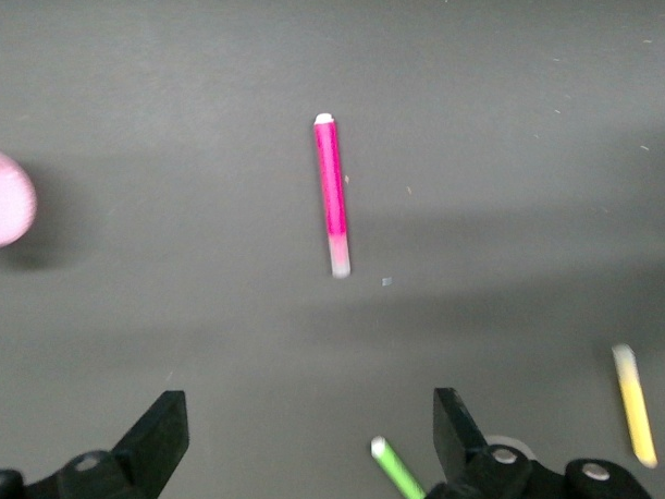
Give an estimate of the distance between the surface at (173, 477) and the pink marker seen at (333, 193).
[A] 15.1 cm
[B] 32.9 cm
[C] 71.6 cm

B

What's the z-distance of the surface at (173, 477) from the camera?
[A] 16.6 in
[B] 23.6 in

A

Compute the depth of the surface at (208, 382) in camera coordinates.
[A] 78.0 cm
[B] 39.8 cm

B

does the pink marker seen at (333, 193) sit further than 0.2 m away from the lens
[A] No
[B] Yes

B

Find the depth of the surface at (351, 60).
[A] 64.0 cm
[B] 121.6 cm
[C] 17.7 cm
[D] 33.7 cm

D

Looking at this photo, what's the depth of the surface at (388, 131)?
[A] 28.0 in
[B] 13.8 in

B

